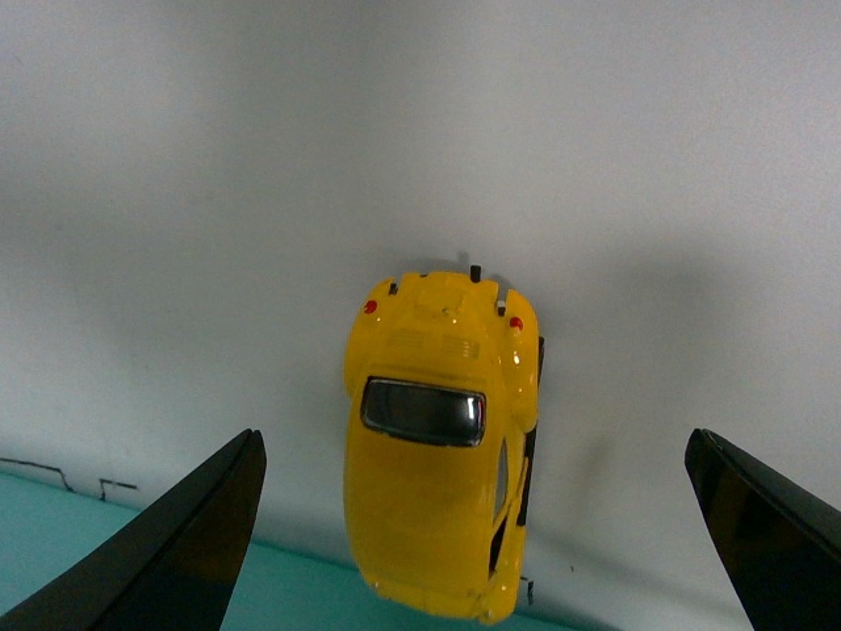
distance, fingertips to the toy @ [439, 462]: 1.0 centimetres
